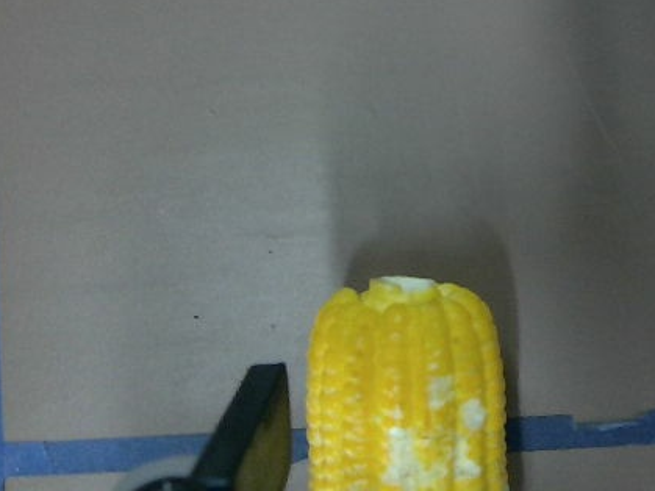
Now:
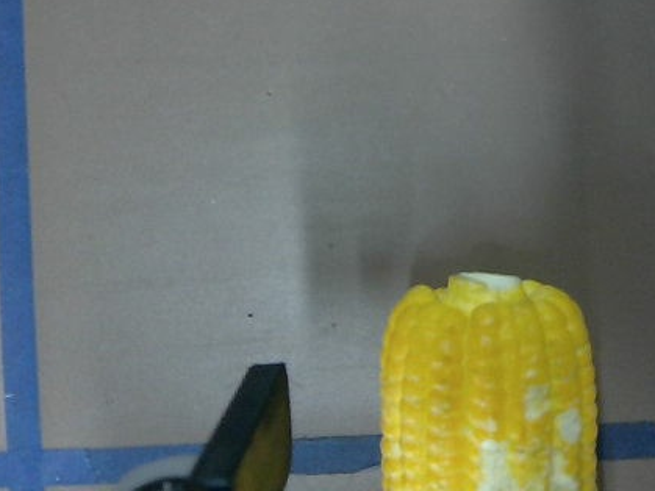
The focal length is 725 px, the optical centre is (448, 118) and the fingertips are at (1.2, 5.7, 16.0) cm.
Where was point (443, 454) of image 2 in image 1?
[356, 440]
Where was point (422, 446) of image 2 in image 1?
[339, 433]
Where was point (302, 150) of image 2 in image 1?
[242, 164]
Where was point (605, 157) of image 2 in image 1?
[523, 167]
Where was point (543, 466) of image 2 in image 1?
[446, 451]
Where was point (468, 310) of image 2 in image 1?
[381, 310]
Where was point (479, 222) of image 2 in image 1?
[406, 228]
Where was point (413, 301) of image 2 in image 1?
[337, 302]
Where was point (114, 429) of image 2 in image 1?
[70, 423]
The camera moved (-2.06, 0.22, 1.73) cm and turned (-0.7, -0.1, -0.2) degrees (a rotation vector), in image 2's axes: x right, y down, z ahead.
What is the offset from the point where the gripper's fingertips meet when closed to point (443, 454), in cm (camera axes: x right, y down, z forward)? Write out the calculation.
Match in image 1: (356, 440)
Lens distortion: small
Without the rotation = (356, 440) rotated by (0.7, 0.1, 0.2) degrees = (357, 429)
Parallax in x = 357 - 443 = -86 px
Pixels from centre = 357 - 448 = -91 px
Depth = (focal length * move right - pixels from centre * move ahead) / parallax = (725 * (-2.06) - (-91) * 1.73) / (-86) = (-1493.5 - (-157.43)) / (-86) = -1336.07 / (-86) = 15.5 cm
Right of the camera = (x - centre x) * depth / focal length = (443 - 448) * 15.5 / 725 = -0.1 cm
Down from the camera = (y - centre y) * depth / focal length = (454 - 118) * 15.5 / 725 = 7.2 cm
Offset = (right, down, depth) - fingertips = (-0.1, 7.2, 15.5) - (1.2, 5.7, 16.0) = (-1.3, 1.5, -0.5) cm
Between the fingers? maybe
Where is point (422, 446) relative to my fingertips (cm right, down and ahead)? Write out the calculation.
Match in image 1: (339, 433)
Lens distortion: small
Without the rotation = (339, 433) rotated by (0.7, 0.1, 0.2) degrees = (340, 422)
Parallax in x = 340 - 422 = -82 px
Pixels from centre = 340 - 448 = -108 px
Depth = (focal length * move right - pixels from centre * move ahead) / parallax = (725 * (-2.06) - (-108) * 1.73) / (-82) = (-1493.5 - (-186.84)) / (-82) = -1306.66 / (-82) = 15.9 cm
Right of the camera = (x - centre x) * depth / focal length = (422 - 448) * 15.9 / 725 = -0.6 cm
Down from the camera = (y - centre y) * depth / focal length = (446 - 118) * 15.9 / 725 = 7.2 cm
Offset = (right, down, depth) - fingertips = (-0.6, 7.2, 15.9) - (1.2, 5.7, 16.0) = (-1.8, 1.5, -0.1) cm
Between the fingers? maybe
